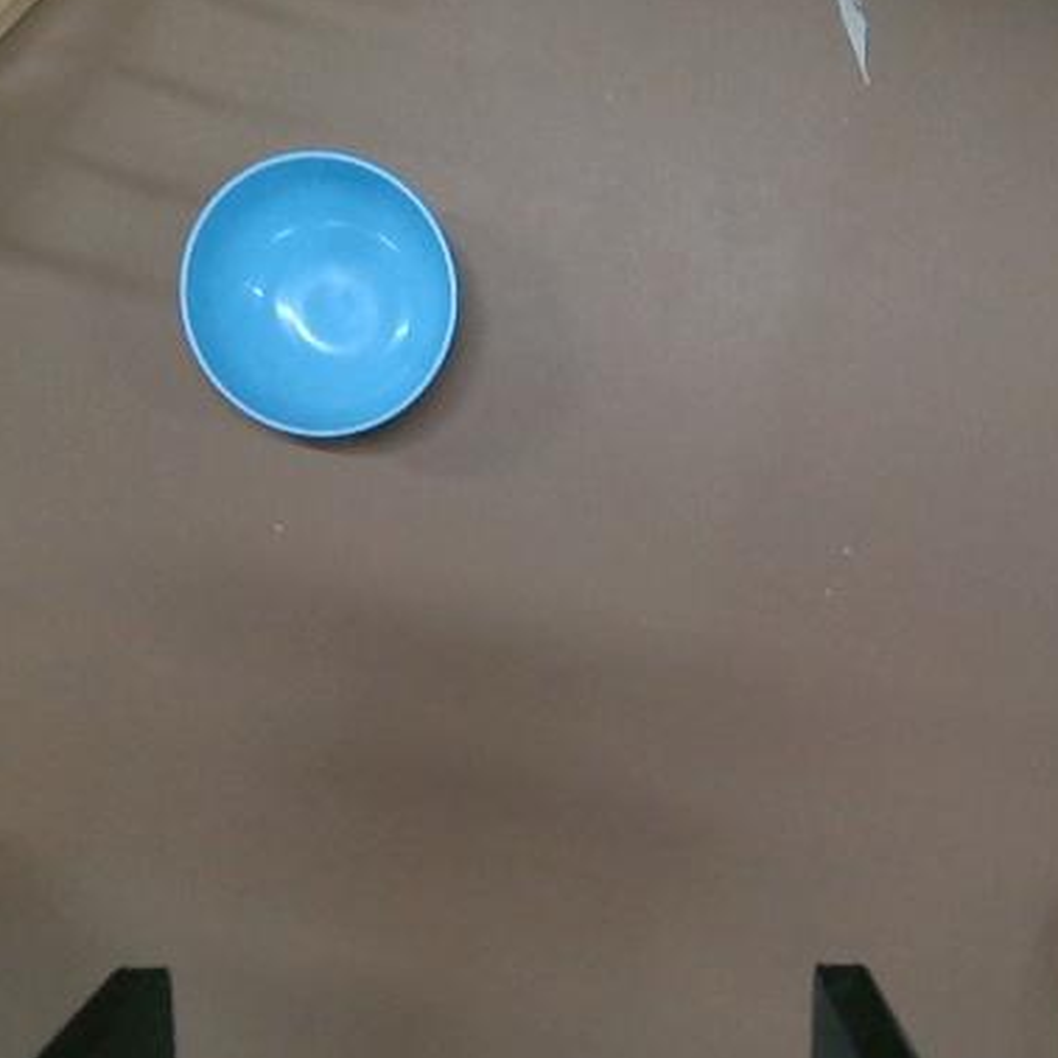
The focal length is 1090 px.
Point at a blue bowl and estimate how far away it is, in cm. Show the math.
Pixel: (317, 286)
Endpoints: (317, 152), (317, 435)
Span in the image = 435 - 152 = 283 px
Physical span ~ 13.5 cm
Distance = focal length * physical span / span in the image = 1090 * 13.5 / 283 = 52.0 cm
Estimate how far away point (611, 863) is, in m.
0.615
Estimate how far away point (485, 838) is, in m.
0.614
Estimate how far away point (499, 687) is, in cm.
59.9
